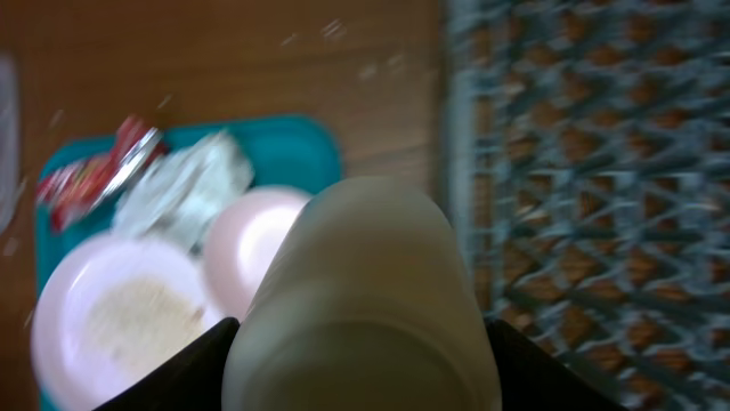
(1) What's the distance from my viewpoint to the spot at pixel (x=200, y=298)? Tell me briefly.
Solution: From the lens, the spot at pixel (x=200, y=298) is about 348mm away.
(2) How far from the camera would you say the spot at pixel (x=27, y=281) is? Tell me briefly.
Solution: The z-distance from the camera to the spot at pixel (x=27, y=281) is 374mm.
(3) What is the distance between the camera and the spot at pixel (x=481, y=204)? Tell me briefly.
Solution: The estimated depth of the spot at pixel (x=481, y=204) from the camera is 333mm.
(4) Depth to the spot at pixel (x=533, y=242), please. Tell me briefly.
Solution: In camera coordinates, the spot at pixel (x=533, y=242) has a depth of 326mm.
